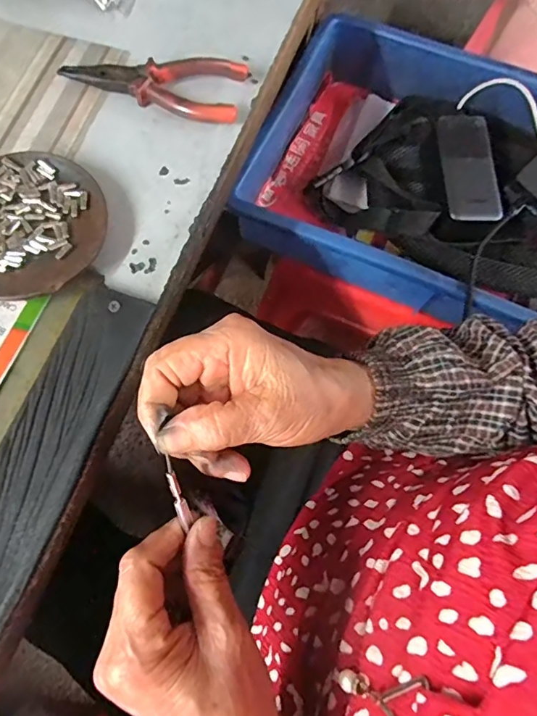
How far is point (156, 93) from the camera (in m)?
0.357
